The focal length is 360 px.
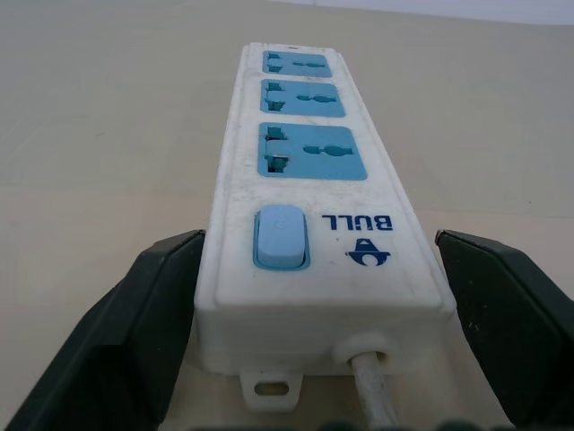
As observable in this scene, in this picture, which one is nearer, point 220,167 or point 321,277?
point 321,277

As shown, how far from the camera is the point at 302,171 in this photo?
10.3 centimetres

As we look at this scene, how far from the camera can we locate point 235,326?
0.072 metres

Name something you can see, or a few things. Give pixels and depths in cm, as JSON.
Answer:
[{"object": "power strip", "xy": [309, 180], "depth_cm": 10.0}]

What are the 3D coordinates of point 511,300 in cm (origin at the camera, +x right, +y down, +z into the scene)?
(4.5, 1.7, 7.0)

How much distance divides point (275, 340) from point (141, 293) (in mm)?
29

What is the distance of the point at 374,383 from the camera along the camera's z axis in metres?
0.073

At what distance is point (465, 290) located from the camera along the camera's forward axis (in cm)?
8.7

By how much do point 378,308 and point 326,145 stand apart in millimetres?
60

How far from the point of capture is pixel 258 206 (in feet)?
0.294

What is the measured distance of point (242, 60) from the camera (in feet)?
0.545

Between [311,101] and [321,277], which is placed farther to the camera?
[311,101]

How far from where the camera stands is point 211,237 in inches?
3.20

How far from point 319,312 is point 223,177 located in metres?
0.048

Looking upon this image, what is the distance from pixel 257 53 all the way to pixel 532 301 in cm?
15.6

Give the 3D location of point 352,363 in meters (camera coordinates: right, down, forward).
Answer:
(0.014, 0.032, 0.078)

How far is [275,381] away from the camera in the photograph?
0.084 metres

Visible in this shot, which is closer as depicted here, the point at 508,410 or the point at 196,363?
the point at 508,410
